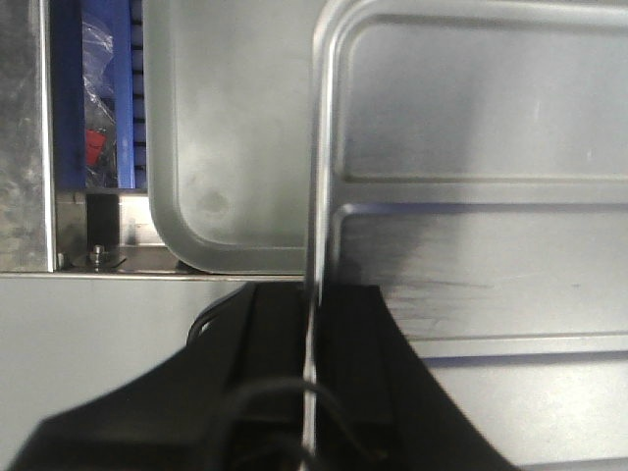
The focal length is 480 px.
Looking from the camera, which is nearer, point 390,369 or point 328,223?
point 390,369

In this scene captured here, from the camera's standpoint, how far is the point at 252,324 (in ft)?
0.315

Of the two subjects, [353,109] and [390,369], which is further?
[353,109]

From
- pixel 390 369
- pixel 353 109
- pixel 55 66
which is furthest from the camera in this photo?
pixel 55 66

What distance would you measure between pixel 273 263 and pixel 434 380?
179 mm

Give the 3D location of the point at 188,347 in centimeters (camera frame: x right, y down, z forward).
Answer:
(-2.0, 2.3, 8.4)

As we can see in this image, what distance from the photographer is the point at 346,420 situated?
69 millimetres

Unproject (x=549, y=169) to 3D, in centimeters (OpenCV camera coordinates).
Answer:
(6.7, -1.2, 13.6)

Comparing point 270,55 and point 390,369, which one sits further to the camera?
point 270,55

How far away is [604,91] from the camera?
13.5 centimetres

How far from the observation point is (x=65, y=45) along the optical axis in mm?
238

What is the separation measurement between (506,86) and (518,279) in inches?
2.11

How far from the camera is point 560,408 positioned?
0.154m

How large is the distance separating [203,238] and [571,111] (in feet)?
0.600

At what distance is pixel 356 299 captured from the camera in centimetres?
10.7

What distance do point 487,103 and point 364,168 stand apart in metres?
0.036

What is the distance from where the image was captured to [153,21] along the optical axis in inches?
9.27

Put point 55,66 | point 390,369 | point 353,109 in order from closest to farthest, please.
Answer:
point 390,369 < point 353,109 < point 55,66

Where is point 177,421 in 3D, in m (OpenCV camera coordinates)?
(-0.016, 0.027, 0.063)

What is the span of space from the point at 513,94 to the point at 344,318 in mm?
77

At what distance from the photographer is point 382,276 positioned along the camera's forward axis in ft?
0.439

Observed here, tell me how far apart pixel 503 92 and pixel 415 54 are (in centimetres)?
2.6

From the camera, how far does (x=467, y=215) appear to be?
13.5 cm
